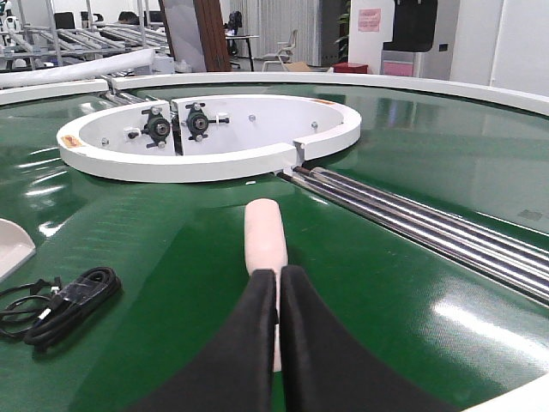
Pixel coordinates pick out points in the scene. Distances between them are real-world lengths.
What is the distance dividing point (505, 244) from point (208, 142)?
874 mm

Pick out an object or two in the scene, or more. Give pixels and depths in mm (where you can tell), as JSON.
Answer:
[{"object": "broom", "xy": [263, 236], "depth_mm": 401}, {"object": "cable", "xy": [59, 304]}]

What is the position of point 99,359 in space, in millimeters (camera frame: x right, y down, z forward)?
(-141, 134, 341)

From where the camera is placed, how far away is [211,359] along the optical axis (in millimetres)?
74

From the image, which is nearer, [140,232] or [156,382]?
[156,382]

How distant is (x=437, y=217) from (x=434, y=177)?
0.513 ft

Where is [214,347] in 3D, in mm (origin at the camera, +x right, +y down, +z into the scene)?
(-11, 29, 78)

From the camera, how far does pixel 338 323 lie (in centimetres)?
8.5

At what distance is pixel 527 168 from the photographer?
2.397ft

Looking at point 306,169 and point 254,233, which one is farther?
point 306,169

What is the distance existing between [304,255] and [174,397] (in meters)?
0.425

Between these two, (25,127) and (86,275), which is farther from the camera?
(25,127)

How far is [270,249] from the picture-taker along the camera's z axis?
1.245 ft

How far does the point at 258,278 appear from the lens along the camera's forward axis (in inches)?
4.59

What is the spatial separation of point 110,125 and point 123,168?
37.4 centimetres

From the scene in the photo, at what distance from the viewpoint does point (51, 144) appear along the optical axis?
90.9cm

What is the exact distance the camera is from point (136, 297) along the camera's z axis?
1.361 ft

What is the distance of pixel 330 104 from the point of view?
1.078 metres
